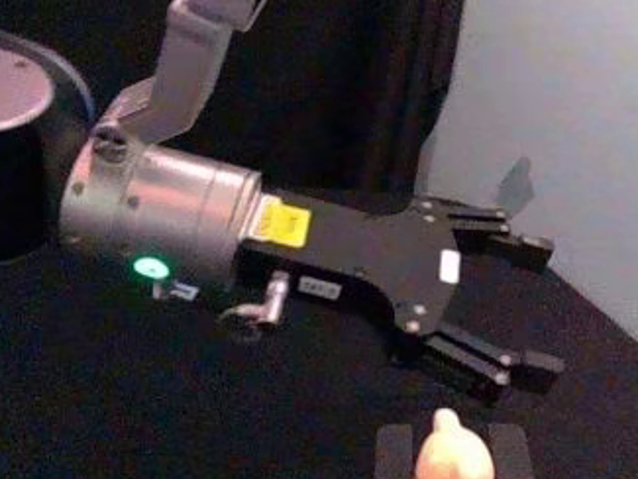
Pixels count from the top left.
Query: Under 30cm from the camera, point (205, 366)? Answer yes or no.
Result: No
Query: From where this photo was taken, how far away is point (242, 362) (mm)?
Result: Approx. 501mm
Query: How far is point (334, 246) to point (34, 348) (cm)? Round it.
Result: Approx. 23cm
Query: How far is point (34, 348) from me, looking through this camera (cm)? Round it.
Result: Approx. 48cm
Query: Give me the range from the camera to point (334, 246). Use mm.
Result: Approx. 346mm
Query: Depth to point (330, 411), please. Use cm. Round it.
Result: Approx. 47cm
